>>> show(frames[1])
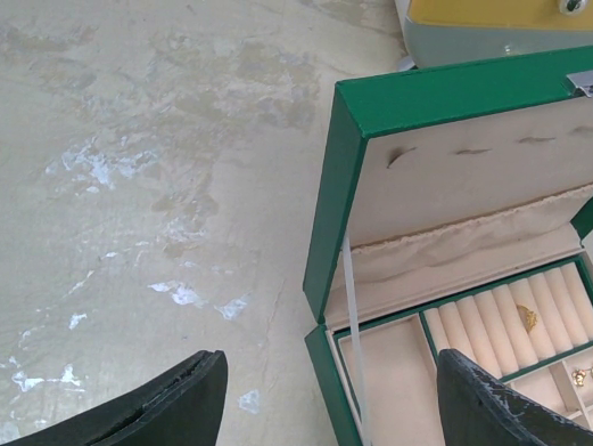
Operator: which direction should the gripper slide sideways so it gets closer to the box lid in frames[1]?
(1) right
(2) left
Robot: 1
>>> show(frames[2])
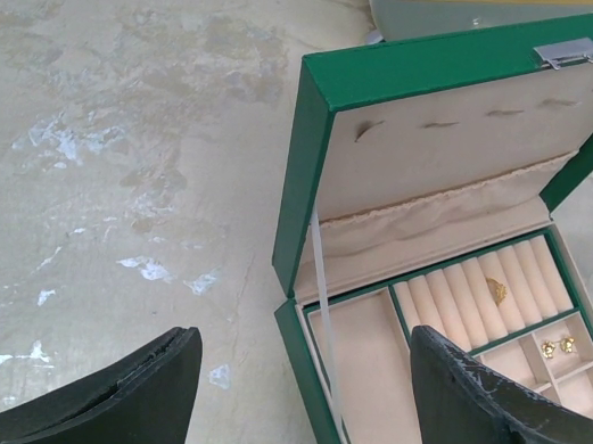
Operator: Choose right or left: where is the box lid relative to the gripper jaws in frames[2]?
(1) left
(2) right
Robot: 2
